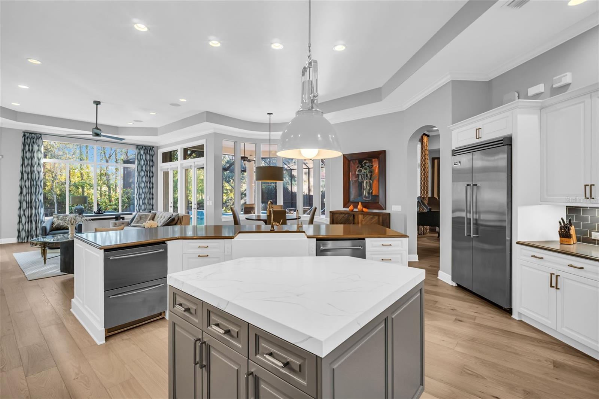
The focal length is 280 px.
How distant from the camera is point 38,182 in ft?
23.3

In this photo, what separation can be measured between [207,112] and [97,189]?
4.61 m

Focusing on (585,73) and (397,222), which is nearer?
(585,73)

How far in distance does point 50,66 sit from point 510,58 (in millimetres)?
6217

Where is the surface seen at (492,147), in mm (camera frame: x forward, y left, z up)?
(3107, -2149, 580)

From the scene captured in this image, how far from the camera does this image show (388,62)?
13.1 feet

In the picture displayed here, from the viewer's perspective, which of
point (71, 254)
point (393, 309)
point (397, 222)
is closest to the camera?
point (393, 309)

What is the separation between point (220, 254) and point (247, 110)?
4210 millimetres

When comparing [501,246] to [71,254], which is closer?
[501,246]

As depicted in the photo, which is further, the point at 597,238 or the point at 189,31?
the point at 189,31

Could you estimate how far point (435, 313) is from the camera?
3.05 metres

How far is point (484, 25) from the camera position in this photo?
273 centimetres

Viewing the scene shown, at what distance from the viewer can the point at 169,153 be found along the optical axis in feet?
28.8

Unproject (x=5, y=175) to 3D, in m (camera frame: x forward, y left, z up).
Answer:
(6.79, 7.14, 0.58)

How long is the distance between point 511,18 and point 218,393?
374 centimetres

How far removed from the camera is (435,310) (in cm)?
312

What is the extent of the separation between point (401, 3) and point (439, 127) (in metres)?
1.98

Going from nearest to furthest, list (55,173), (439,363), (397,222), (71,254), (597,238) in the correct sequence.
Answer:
(439,363)
(597,238)
(71,254)
(397,222)
(55,173)

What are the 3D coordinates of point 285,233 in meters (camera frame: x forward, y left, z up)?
(3.02, 0.15, -0.37)

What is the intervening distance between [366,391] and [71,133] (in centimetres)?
919

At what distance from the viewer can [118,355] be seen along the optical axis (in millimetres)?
2293

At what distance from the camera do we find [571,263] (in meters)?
2.32

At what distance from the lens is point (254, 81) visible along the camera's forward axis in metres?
4.68
